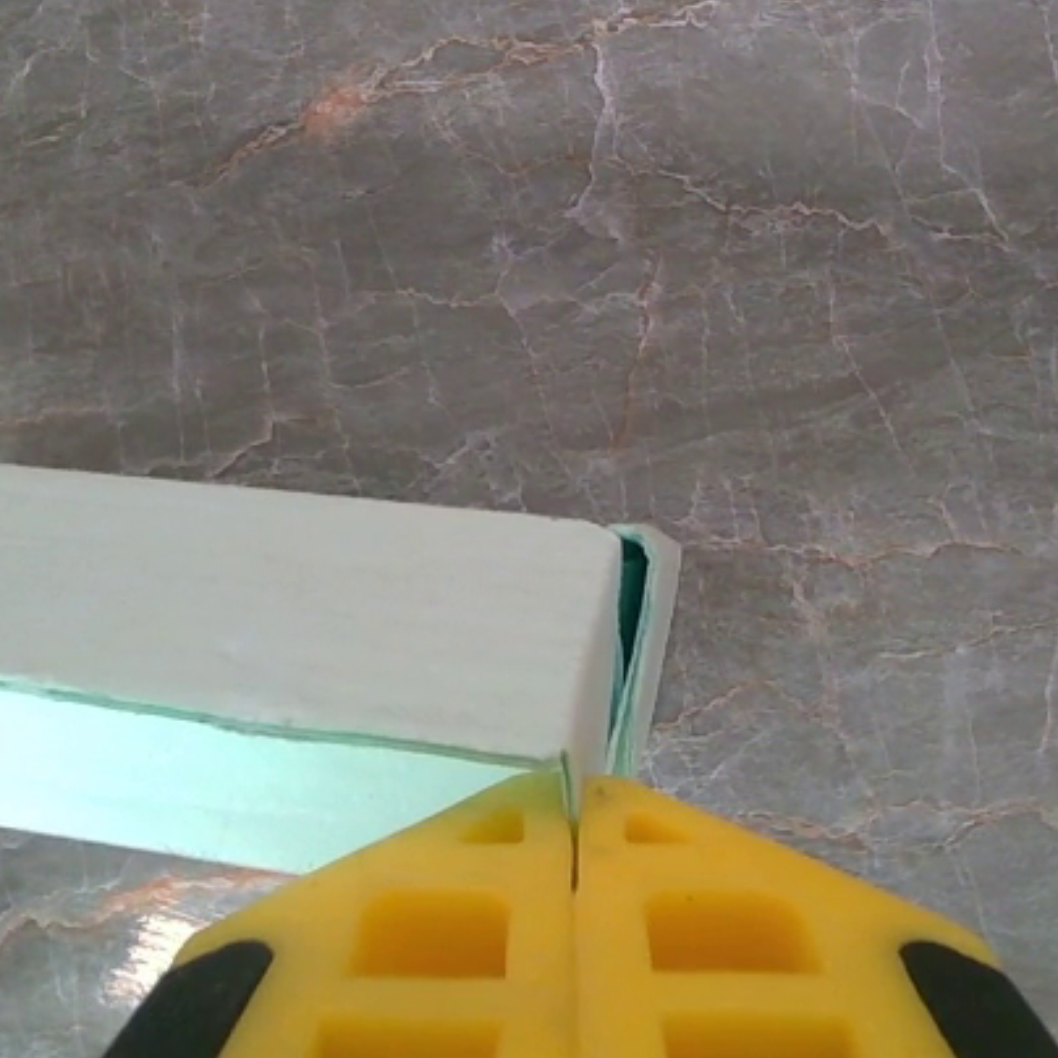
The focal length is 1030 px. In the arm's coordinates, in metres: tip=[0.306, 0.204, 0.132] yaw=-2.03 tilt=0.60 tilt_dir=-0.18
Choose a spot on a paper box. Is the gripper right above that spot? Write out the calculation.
Paper box: pixel (155, 611)
Spot straight below the gripper: (690, 684)
Error right in the picture: about -0.046 m
Error up in the picture: about 0.019 m
Picture right, in the arm's axes = (cos(yaw), sin(yaw)) = (cos(-2.03), sin(-2.03)) = (-0.443, -0.896)
Picture up, in the arm's axes = (-sin(yaw), cos(yaw)) = (0.896, -0.443)
Move = error right * picture right + error up * picture up = -0.046 * (-0.443, -0.896) + 0.019 * (0.896, -0.443) = (0.037, 0.033) m
Target = tip + move = (0.306, 0.204) + (0.037, 0.033) = (0.343, 0.237) m
Length of the move = sqrt(0.037^2 + 0.033^2) = 0.050 m
Lined up (within 0.02 m)? 0.050 >= 0.02, so no
